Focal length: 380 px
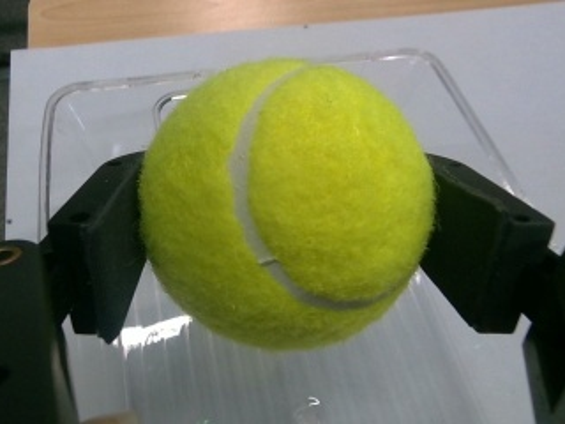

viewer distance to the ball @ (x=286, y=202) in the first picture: 3 inches
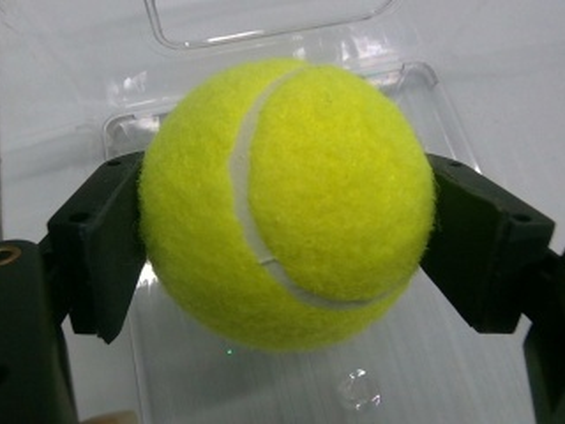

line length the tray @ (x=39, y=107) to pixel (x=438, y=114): 7 inches
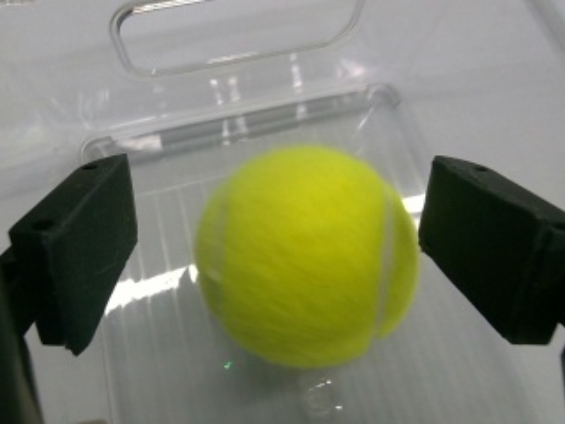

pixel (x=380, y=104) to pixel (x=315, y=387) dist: 5 inches
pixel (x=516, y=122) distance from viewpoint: 7 inches
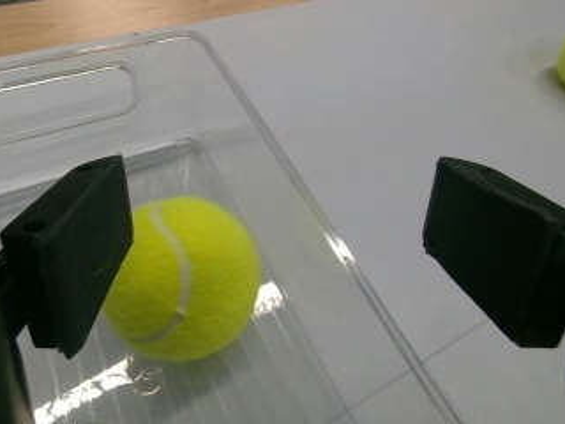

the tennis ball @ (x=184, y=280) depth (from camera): 5 inches
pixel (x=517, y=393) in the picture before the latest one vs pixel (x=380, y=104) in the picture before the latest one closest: Pixel (x=517, y=393) in the picture before the latest one
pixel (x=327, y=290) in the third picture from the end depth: 3 inches
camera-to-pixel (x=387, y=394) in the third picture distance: 6 inches
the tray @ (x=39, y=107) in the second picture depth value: 6 inches
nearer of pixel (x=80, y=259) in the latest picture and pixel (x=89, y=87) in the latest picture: Pixel (x=80, y=259) in the latest picture
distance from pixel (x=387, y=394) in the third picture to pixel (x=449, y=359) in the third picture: 1 inch
